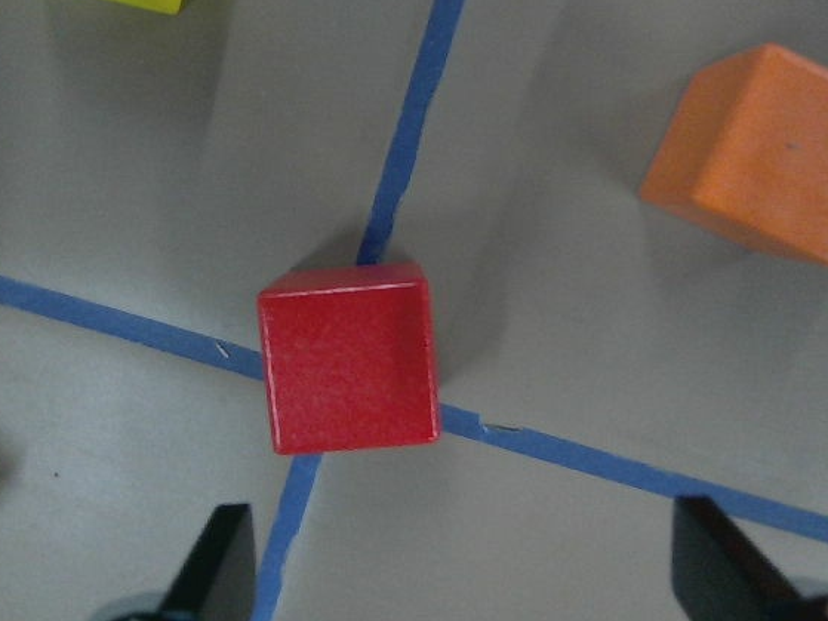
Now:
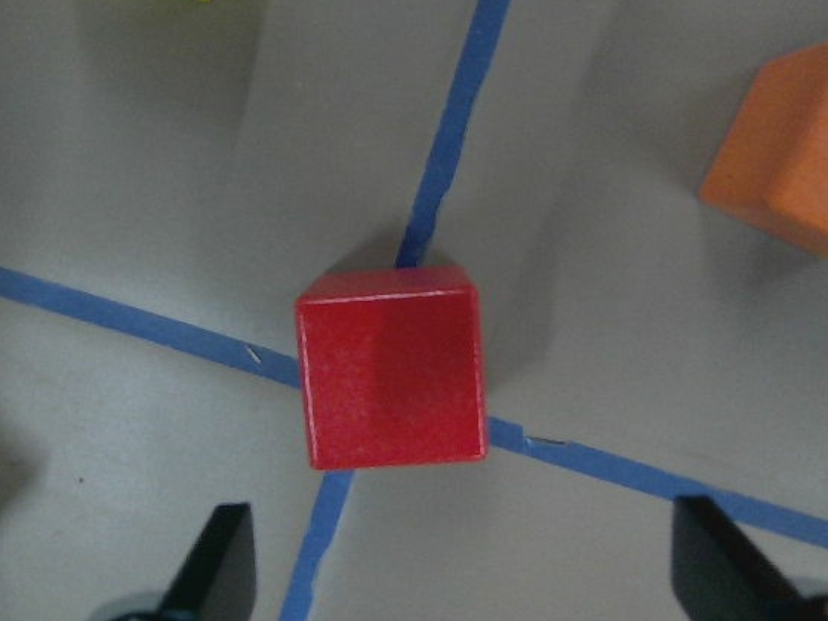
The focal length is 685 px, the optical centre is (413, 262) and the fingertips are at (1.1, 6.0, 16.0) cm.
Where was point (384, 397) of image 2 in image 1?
[342, 385]
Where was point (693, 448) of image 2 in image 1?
[639, 432]
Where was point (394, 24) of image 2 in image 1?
[352, 35]
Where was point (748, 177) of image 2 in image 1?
[682, 176]
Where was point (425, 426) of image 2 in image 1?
[381, 411]
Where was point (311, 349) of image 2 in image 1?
[273, 340]
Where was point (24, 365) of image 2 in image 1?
[0, 364]
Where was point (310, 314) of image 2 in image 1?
[271, 308]
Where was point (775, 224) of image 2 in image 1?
[706, 220]
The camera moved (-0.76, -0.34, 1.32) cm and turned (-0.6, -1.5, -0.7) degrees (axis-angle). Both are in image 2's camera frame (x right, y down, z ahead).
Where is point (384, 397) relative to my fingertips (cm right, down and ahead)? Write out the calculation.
Match in image 1: (342, 385)
Lens distortion: small
With the camera's turn undone = (342, 385) rotated by (0.6, 1.5, 0.7) degrees = (359, 377)
Parallax in x = 359 - 384 = -25 px
Pixels from centre = 359 - 413 = -54 px
Depth = (focal length · move right - pixels from centre · move ahead) / parallax = (685 · (-0.76) - (-54) · 1.32) / (-25) = (-520.6 - (-71.28)) / (-25) = -449.32 / (-25) = 18.0 cm
Right of the camera = (x - centre x) · depth / focal length = (384 - 413) · 18.0 / 685 = -0.8 cm
Down from the camera = (y - centre y) · depth / focal length = (397 - 262) · 18.0 / 685 = 3.5 cm
Offset = (right, down, depth) - fingertips = (-0.8, 3.5, 18.0) - (1.1, 6.0, 16.0) = (-1.9, -2.5, 2.0) cm
Is that point where the fingertips would close? no
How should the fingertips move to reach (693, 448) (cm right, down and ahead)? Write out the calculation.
Match in image 1: (639, 432)
Lens distortion: small
With the camera's turn undone = (639, 432) rotated by (0.6, 1.5, 0.7) degrees = (656, 429)
Parallax in x = 656 - 693 = -37 px
Pixels from centre = 656 - 413 = 243 px
Depth = (focal length · move right - pixels from centre · move ahead) / parallax = (685 · (-0.76) - 243 · 1.32) / (-37) = (-520.6 - 320.76) / (-37) = -841.36 / (-37) = 22.7 cm
Right of the camera = (x - centre x) · depth / focal length = (693 - 413) · 22.7 / 685 = 9.3 cm
Down from the camera = (y - centre y) · depth / focal length = (448 - 262) · 22.7 / 685 = 6.2 cm
Offset = (right, down, depth) - fingertips = (9.3, 6.2, 22.7) - (1.1, 6.0, 16.0) = (8.2, 0.2, 6.7) cm
Is that point where the fingertips would close? no
